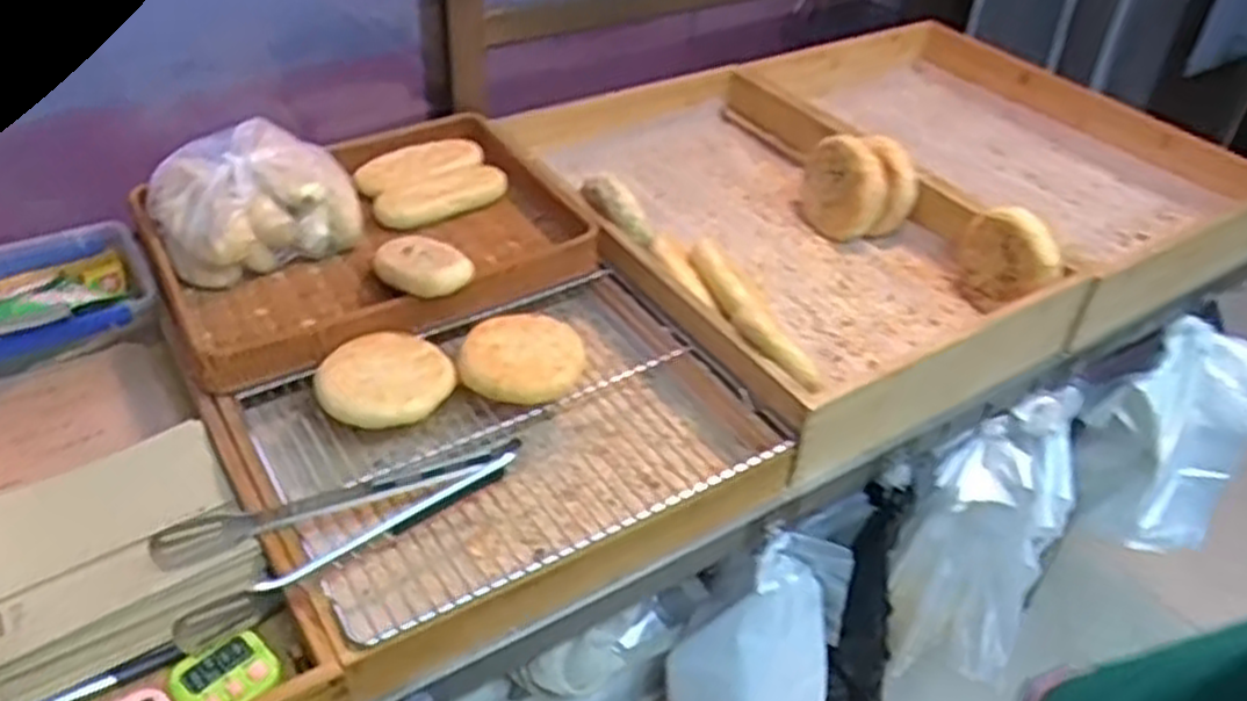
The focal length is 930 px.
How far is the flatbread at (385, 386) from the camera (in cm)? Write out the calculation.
Edges: (312, 381), (458, 381)
True size ≈ 13.0 cm
Size in pixels = 458 − 312 = 146 px
Depth = focal length × true size / size in pixels = 930 × 13.0 / 146 = 82.8 cm
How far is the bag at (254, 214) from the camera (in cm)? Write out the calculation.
Edges: (160, 234), (347, 173)
True size ≈ 20.5 cm
Size in pixels = √((347 − 160)² + (234 − 173)²) = 197 px
Depth = focal length × true size / size in pixels = 930 × 20.5 / 197 = 96.8 cm
